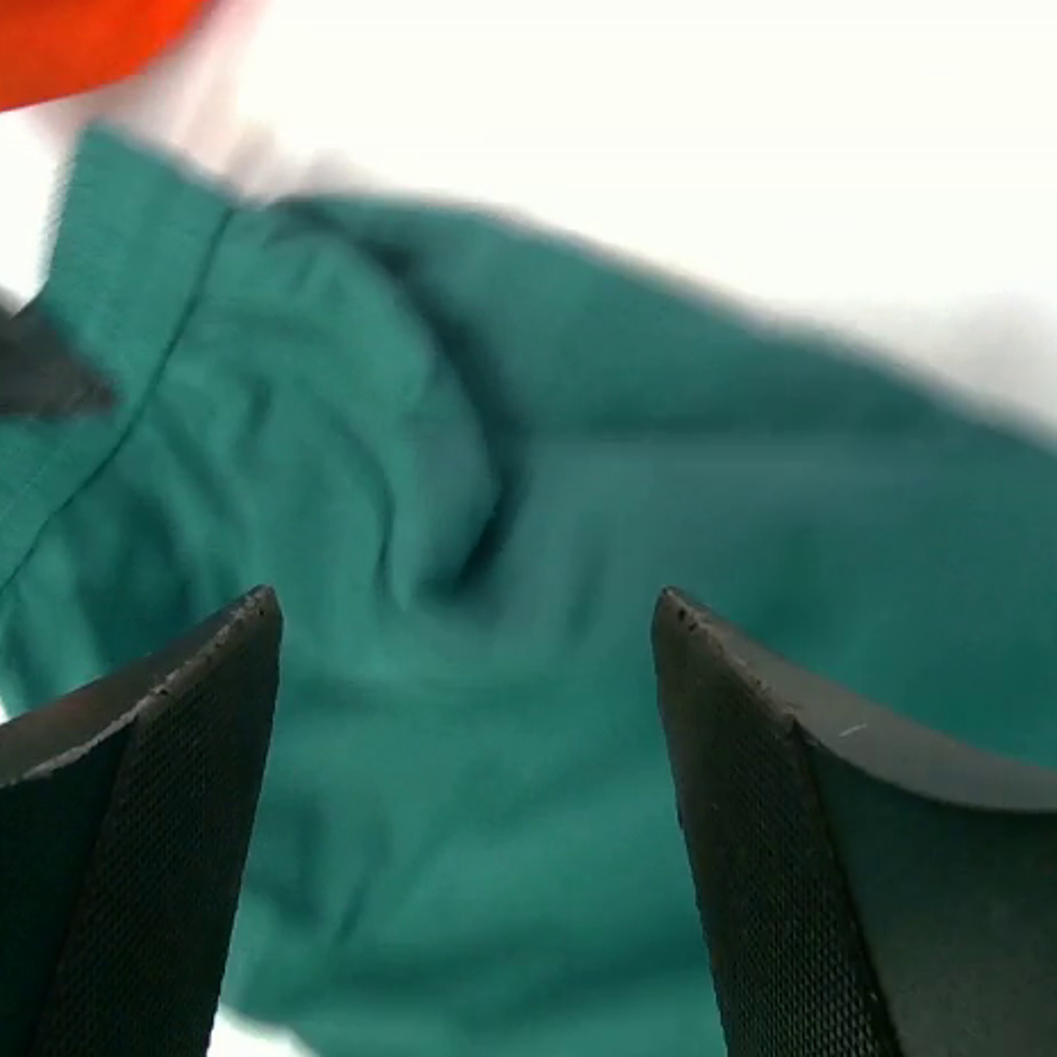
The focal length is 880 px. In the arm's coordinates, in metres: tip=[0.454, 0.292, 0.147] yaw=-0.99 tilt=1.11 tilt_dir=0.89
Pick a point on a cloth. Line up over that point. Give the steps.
Cloth: pixel (423, 419)
Going straight down, the gripper lands at: (676, 589)
Offset right in the image ≈ -0.081 m
Offset up in the image ≈ 0.058 m
Image right, in the arm's axes = (cos(yaw), sin(yaw)) = (cos(-0.99), sin(-0.99)) = (0.549, -0.836)
Image up, in the arm's axes = (-sin(yaw), cos(yaw)) = (0.836, 0.549)
Move = offset right * image right + offset up * image up = -0.081 * (0.549, -0.836) + 0.058 * (0.836, 0.549) = (0.004, 0.100) m
New position = tip + move = (0.454, 0.292) + (0.004, 0.100) = (0.458, 0.392) m
Distance to move = sqrt(0.004^2 + 0.100^2) = 0.100 m
Lined up before moving (within 0.02 m)? 0.100 >= 0.02, so no
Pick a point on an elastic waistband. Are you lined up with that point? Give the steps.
Elastic waistband: pixel (142, 226)
Going straight down, the gripper lands at: (676, 589)
Offset right in the image ≈ -0.211 m
Offset up in the image ≈ 0.152 m
Image right, in the arm's axes = (cos(yaw), sin(yaw)) = (cos(-0.99), sin(-0.99)) = (0.549, -0.836)
Image up, in the arm's axes = (-sin(yaw), cos(yaw)) = (0.836, 0.549)
Move = offset right * image right + offset up * image up = -0.211 * (0.549, -0.836) + 0.152 * (0.836, 0.549) = (0.011, 0.260) m
New position = tip + move = (0.454, 0.292) + (0.011, 0.260) = (0.465, 0.552) m
Distance to move = sqrt(0.011^2 + 0.260^2) = 0.260 m
Lined up (within 0.02 m)? 0.260 >= 0.02, so no
